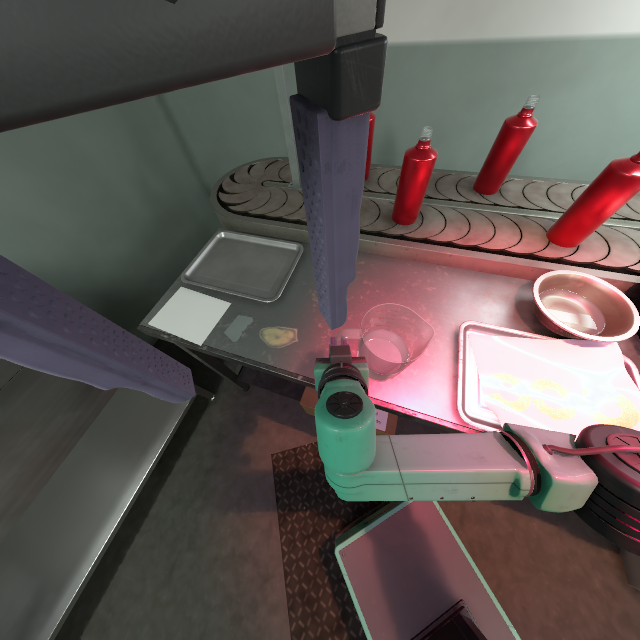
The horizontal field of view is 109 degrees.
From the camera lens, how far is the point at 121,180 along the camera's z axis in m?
1.137

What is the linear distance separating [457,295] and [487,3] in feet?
2.943

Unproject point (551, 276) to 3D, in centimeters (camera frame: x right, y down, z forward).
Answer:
(58.7, -11.0, 57.8)

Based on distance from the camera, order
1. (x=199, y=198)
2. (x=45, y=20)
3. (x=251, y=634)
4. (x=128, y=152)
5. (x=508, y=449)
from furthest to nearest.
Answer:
(x=199, y=198) > (x=128, y=152) > (x=251, y=634) > (x=508, y=449) > (x=45, y=20)

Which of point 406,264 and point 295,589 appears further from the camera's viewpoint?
point 295,589

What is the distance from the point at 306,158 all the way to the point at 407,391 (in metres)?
0.542

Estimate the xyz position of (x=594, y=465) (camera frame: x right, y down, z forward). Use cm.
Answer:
(27.0, 14.3, 22.4)

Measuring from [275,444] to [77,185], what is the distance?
1484 millimetres

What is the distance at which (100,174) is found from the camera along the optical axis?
105.4 centimetres

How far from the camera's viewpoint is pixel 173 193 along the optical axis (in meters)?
1.407

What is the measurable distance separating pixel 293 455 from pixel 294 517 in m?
0.236

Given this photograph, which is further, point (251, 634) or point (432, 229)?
point (251, 634)

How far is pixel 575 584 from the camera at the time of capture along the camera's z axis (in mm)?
848

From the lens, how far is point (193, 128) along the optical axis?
1.291 metres

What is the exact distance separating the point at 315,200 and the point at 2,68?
2.31 inches

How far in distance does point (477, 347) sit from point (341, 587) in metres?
1.070

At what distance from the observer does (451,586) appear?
0.707m

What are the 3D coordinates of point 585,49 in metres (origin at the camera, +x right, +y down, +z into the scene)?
(0.816, -0.832, 0.701)

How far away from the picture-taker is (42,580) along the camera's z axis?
0.817 m

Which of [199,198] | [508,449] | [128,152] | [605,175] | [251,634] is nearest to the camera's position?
[508,449]

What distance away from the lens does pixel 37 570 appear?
83.1cm

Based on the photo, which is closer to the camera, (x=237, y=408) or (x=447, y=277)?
(x=447, y=277)

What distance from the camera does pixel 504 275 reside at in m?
0.666
